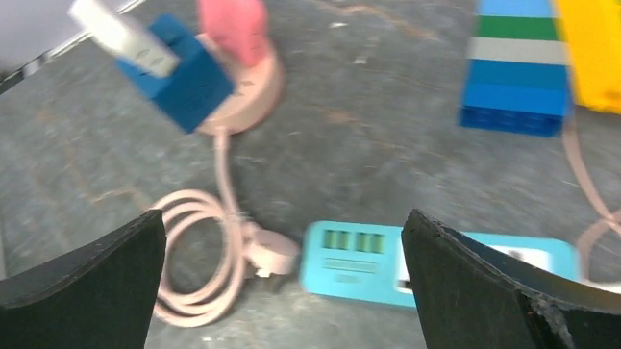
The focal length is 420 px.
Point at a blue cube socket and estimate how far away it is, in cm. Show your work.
Location: (186, 94)
Edges: (151, 99), (203, 47)
Size in the image = √((203 - 151)² + (99 - 47)²) = 74 px
Physical size ≈ 5.3 cm
Depth = focal length × physical size / size in the image = 420 × 5.3 / 74 = 30.1 cm
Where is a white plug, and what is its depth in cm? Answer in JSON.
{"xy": [118, 34], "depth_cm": 24.9}
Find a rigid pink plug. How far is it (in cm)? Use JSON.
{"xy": [232, 12], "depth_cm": 32.1}
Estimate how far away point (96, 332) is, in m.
0.095
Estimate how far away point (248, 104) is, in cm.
34.3
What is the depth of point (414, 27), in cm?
35.7
